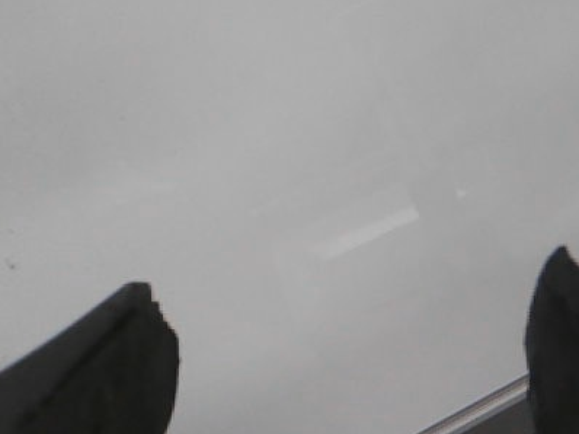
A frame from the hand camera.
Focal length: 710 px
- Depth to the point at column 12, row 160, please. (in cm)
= 30.1
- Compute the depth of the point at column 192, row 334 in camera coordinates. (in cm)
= 36.5
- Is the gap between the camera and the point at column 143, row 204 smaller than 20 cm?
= no
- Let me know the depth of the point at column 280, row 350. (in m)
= 0.386
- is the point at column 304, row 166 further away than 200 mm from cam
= yes
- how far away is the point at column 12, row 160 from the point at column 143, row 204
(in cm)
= 5.6
